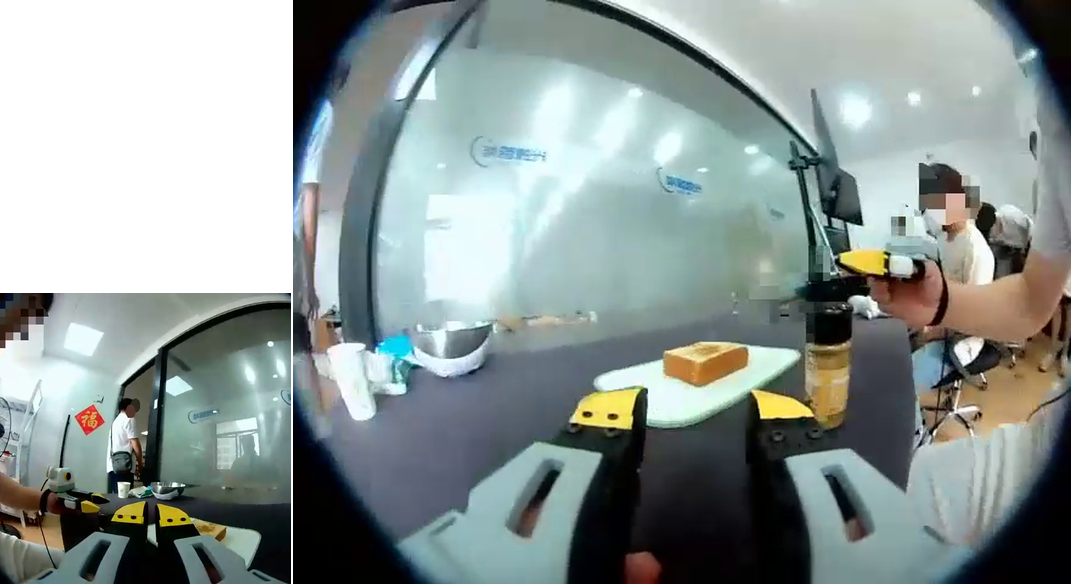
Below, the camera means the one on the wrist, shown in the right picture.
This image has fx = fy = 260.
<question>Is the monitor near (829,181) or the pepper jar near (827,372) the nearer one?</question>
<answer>the pepper jar</answer>
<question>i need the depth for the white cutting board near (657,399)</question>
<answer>26.8 centimetres</answer>
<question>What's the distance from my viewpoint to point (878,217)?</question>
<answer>263.8 centimetres</answer>
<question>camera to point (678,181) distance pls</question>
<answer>97.2 centimetres</answer>
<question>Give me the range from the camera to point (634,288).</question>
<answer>81.2 centimetres</answer>
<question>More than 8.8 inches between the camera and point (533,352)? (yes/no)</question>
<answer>yes</answer>
